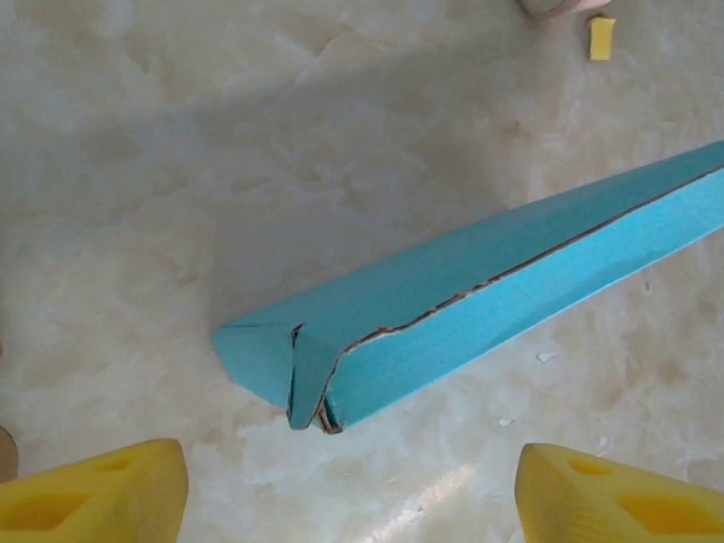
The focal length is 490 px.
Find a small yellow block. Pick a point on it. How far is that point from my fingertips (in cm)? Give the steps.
Where the fingertips would meet: at (351, 466), depth ~ 9.4 cm
Small yellow block: at (601, 26), depth ~ 36.3 cm
Forward = object depth - fingertip depth = 36.3 - 9.4 = 26.9 cm
Right of the fingertips ~ 18.9 cm
Down from the fingertips ~ -22.9 cm
Total distance = sqrt(forward**2 + right**2 + down**2) = sqrt(26.9**2 + 18.9**2 + (-22.9)**2) = 40.1 cm
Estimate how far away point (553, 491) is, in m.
0.079
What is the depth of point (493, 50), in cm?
33.4
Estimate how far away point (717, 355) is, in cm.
37.7
